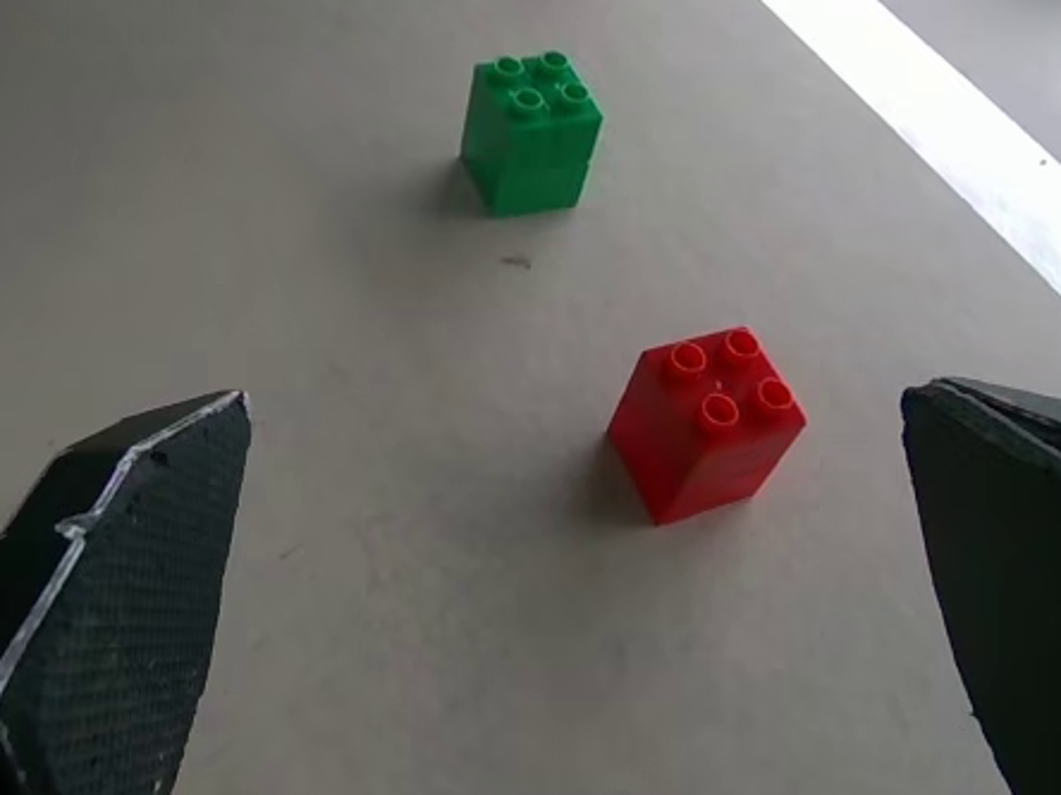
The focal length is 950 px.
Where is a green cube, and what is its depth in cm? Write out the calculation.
Pixel: (531, 115)
Endpoints: (521, 60), (541, 209)
Apparent size = √((541 - 521)² + (209 - 60)²) = 150 px
True size ≈ 4.4 cm
Distance = focal length × true size / apparent size = 950 × 4.4 / 150 = 27.9 cm
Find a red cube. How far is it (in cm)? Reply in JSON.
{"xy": [708, 418], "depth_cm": 20.1}
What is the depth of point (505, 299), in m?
0.264
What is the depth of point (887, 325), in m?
0.281
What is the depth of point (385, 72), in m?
0.319
